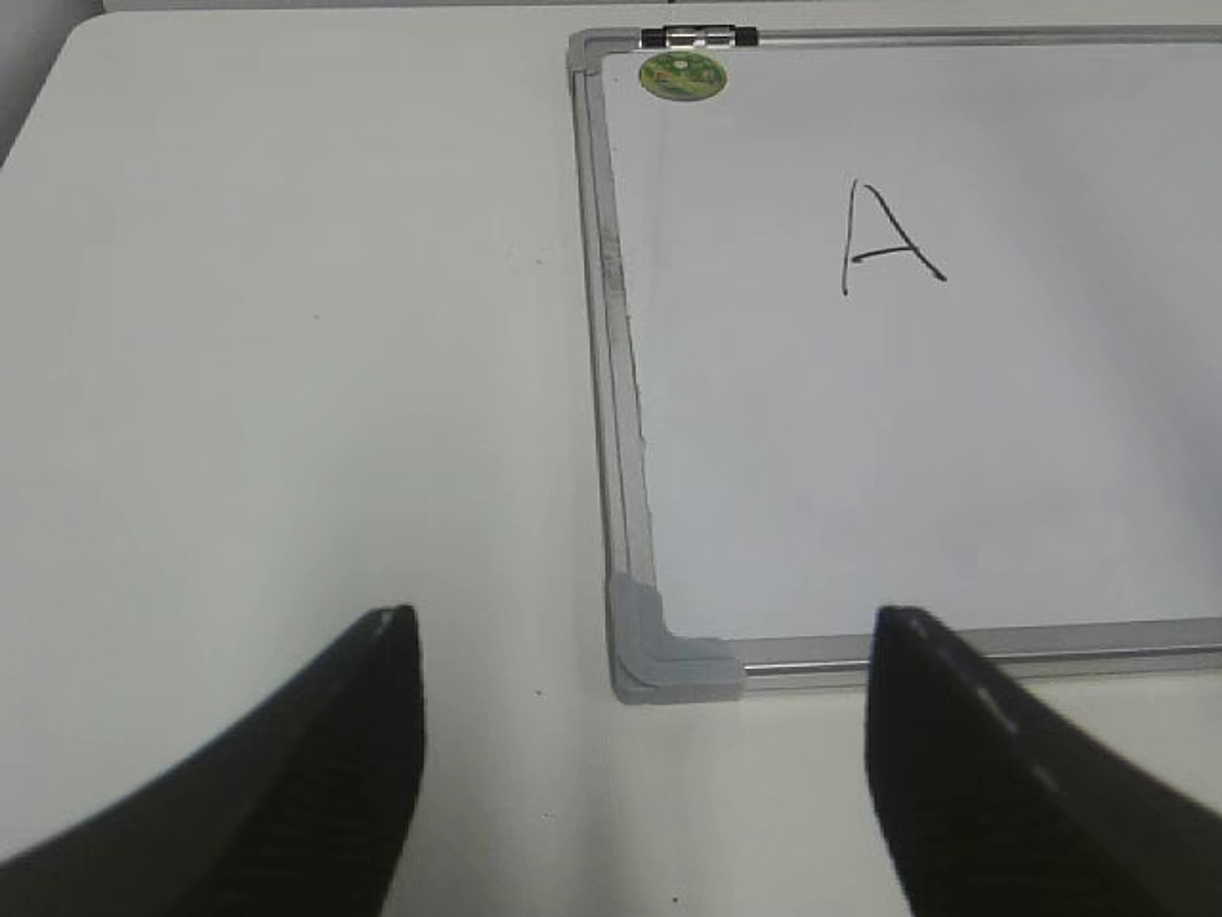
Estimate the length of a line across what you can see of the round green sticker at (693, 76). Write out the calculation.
True size ≈ 5.9 cm
Edges: (640, 76), (726, 76)
Apparent size = 726 − 640 = 86 px
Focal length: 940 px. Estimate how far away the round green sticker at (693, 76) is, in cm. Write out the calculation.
Depth = focal length × true size / apparent size = 940 × 5.9 / 86 = 64.5 cm
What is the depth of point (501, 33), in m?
0.697
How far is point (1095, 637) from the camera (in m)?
0.406
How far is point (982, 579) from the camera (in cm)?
41.9
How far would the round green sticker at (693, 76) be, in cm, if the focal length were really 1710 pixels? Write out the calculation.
Depth = focal length × true size / apparent size = 1710 × 5.9 / 86 = 117.3 cm
